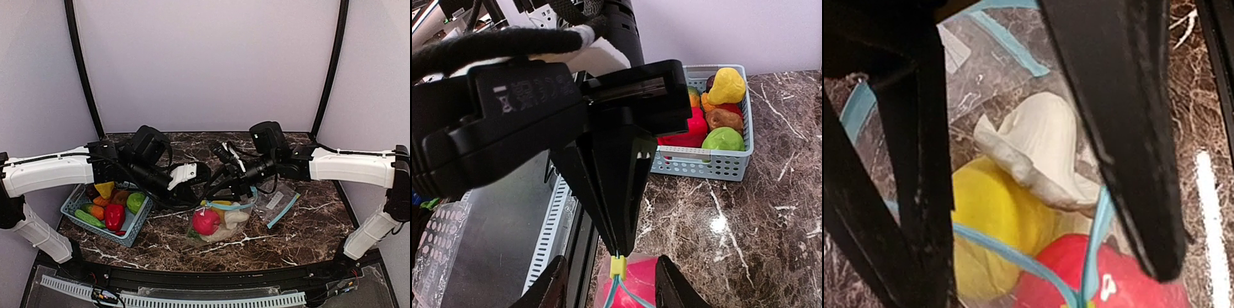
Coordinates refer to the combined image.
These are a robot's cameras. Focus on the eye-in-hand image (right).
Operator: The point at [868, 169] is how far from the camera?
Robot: Approx. 34.7 centimetres.
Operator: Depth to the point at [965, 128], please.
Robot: Approx. 35.5 centimetres.
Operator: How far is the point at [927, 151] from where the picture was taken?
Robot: Approx. 9.2 centimetres.
